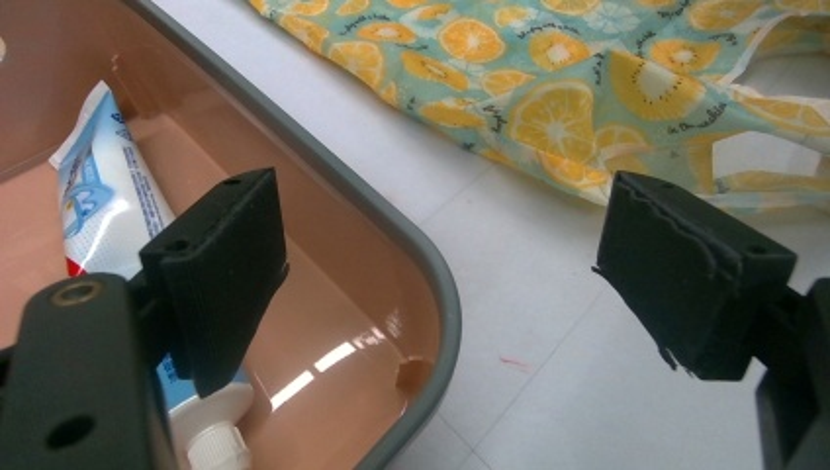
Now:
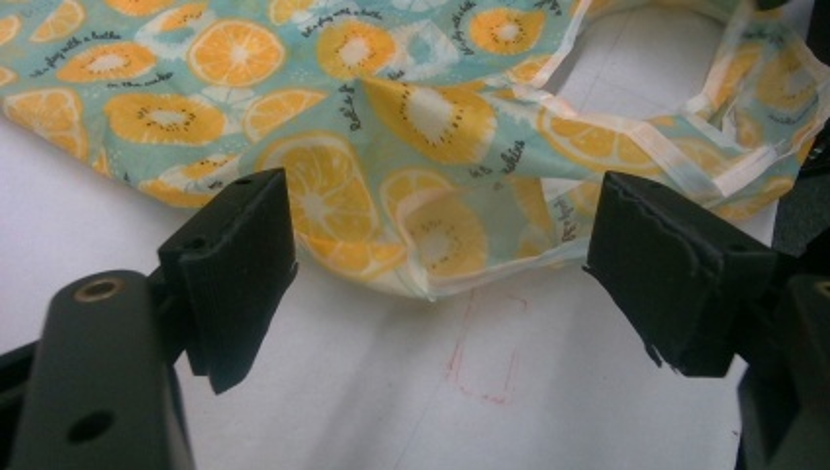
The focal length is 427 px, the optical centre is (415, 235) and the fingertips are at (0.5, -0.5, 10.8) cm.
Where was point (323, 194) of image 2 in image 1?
[566, 123]
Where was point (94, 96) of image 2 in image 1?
[391, 49]
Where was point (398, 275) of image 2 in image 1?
[602, 190]
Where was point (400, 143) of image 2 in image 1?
[617, 104]
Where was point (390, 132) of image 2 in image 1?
[614, 93]
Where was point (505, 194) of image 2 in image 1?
[680, 161]
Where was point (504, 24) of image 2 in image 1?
[679, 50]
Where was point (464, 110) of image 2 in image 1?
[683, 79]
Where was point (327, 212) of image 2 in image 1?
[565, 136]
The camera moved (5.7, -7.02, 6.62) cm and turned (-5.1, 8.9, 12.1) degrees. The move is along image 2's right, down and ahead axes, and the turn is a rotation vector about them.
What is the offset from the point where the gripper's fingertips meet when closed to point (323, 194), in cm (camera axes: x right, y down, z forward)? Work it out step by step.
Match in image 1: (566, 123)
Lens distortion: small
Corrected for the turn = (566, 123) rotated by (5.1, -8.9, -12.1) degrees = (468, 64)
Disparity in x = 468 - 323 = 145 px
Pixels from centre = 468 - 415 = 53 px
Depth = (focal length · move right - pixels from centre · move ahead) / disparity = (427 · 5.7 - 53 · 6.62) / 145 = (2433.9 - 350.86) / 145 = 2083.04 / 145 = 14.4 cm
Right of the camera = (x - centre x) · depth / focal length = (323 - 415) · 14.4 / 427 = -3.1 cm
Down from the camera = (y - centre y) · depth / focal length = (194 - 235) · 14.4 / 427 = -1.4 cm
Offset = (right, down, depth) - fingertips = (-3.1, -1.4, 14.4) - (0.5, -0.5, 10.8) = (-3.6, -0.9, 3.6) cm
If I closed now, would that point be between the fingertips? no
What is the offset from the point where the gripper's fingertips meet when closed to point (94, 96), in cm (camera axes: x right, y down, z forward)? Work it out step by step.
Match in image 1: (391, 49)
Lens distortion: small
Corrected for the turn = (391, 49) rotated by (5.1, -8.9, -12.1) degrees = (275, 13)
Disparity in x = 275 - 94 = 181 px
Pixels from centre = 275 - 415 = -140 px
Depth = (focal length · move right - pixels from centre · move ahead) / disparity = (427 · 5.7 - (-140) · 6.62) / 181 = (2433.9 - (-926.8)) / 181 = 3360.7 / 181 = 18.6 cm
Right of the camera = (x - centre x) · depth / focal length = (94 - 415) · 18.6 / 427 = -14.0 cm
Down from the camera = (y - centre y) · depth / focal length = (96 - 235) · 18.6 / 427 = -6.1 cm
Offset = (right, down, depth) - fingertips = (-14.0, -6.1, 18.6) - (0.5, -0.5, 10.8) = (-14.5, -5.6, 7.8) cm
If I closed now, would that point be between the fingertips? no
